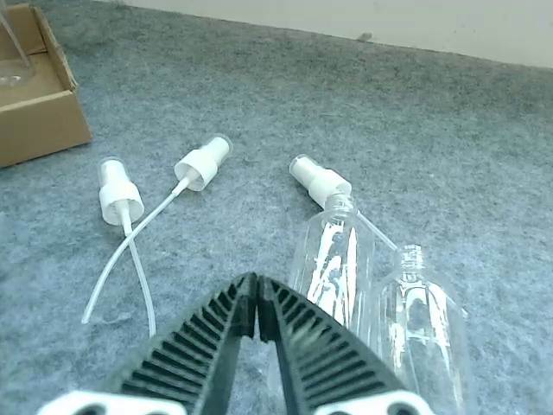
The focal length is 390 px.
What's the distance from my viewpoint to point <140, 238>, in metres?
0.230 m
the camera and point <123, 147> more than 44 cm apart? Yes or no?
No
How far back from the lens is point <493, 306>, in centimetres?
21.5 cm
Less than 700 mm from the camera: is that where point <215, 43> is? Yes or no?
Yes
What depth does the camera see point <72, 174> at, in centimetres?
26.0 cm
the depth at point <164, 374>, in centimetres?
8.5 cm
